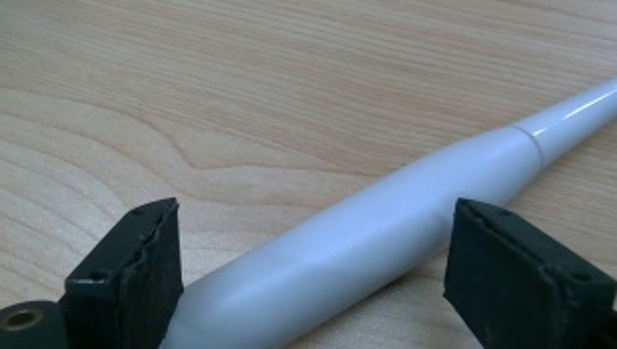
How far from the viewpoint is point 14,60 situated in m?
0.173

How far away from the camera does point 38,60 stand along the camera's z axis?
0.172 metres

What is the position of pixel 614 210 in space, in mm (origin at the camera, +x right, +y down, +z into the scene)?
(88, 11, 130)

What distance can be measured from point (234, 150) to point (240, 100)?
21 mm

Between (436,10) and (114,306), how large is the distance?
158mm

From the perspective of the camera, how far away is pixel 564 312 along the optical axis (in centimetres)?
6.5

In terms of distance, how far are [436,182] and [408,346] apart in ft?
0.145

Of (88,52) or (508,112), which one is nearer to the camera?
(508,112)

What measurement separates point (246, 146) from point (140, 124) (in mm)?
41

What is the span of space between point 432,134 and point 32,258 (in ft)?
0.441

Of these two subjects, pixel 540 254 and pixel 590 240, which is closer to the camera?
pixel 540 254

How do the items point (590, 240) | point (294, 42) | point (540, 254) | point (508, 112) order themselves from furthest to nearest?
point (294, 42)
point (508, 112)
point (590, 240)
point (540, 254)

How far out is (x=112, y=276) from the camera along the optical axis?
6.3cm

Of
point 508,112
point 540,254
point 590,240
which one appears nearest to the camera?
point 540,254

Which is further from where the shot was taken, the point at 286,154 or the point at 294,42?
the point at 294,42

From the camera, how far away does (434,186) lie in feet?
0.345

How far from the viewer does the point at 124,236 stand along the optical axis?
7.6 centimetres

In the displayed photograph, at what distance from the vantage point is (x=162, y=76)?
0.164 m

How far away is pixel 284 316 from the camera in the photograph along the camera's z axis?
10.5 cm

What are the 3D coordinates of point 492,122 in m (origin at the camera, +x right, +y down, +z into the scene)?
(0.059, -0.017, 0.147)

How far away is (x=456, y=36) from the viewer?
0.166m

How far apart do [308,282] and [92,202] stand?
80 millimetres

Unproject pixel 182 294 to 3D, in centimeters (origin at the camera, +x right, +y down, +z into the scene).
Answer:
(-2.8, 2.6, 9.2)
